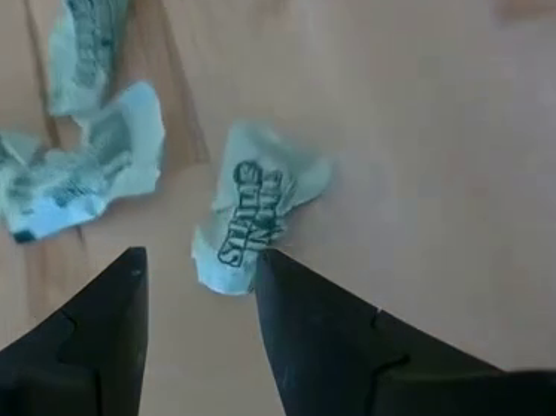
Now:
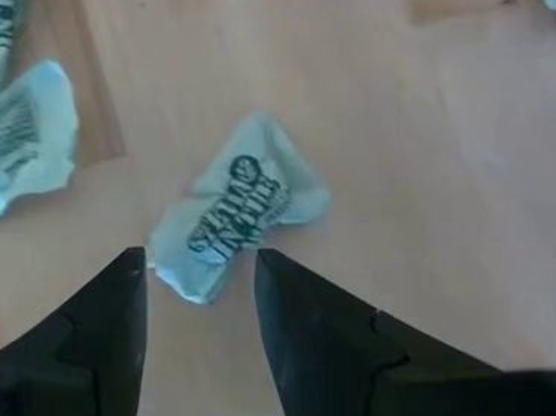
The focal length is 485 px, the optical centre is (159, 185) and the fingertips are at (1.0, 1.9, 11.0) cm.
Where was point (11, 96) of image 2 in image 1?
[110, 113]
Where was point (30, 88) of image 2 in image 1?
[126, 106]
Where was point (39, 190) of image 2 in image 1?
[132, 193]
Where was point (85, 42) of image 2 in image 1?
[173, 62]
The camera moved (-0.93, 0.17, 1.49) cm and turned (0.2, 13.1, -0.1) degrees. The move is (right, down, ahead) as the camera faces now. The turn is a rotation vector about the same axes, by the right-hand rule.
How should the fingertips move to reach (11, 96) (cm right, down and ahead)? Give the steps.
Match in image 1: (110, 113)
Lens distortion: small, but there's too little parallax to triangulate reliably
Depth ≈ 11.5 cm
Right of the camera = (x - centre x) · depth / focal length = (11 - 159) · 11.5 / 485 = -3.5 cm
Down from the camera = (y - centre y) · depth / focal length = (96 - 185) · 11.5 / 485 = -2.1 cm
Offset = (right, down, depth) - fingertips = (-3.5, -2.1, 11.5) - (1.0, 1.9, 11.0) = (-4.5, -4.0, 0.5) cm
If I closed now, would that point be between the fingertips? no
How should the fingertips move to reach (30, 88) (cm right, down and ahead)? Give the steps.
Match in image 1: (126, 106)
Lens distortion: small
With the camera's turn undone = (126, 106) rotated by (-0.2, -13.1, 0.1) degrees = (11, 104)
Parallax in x = 11 - 30 = -19 px
Pixels from centre = 11 - 159 = -148 px
Depth = (focal length · move right - pixels from centre · move ahead) / parallax = (485 · (-0.93) - (-148) · 1.49) / (-19) = (-451.05 - (-220.52)) / (-19) = -230.53 / (-19) = 12.1 cm
Right of the camera = (x - centre x) · depth / focal length = (30 - 159) · 12.1 / 485 = -3.2 cm
Down from the camera = (y - centre y) · depth / focal length = (88 - 185) · 12.1 / 485 = -2.4 cm
Offset = (right, down, depth) - fingertips = (-3.2, -2.4, 12.1) - (1.0, 1.9, 11.0) = (-4.2, -4.3, 1.1) cm
If I closed now, would that point be between the fingertips? no
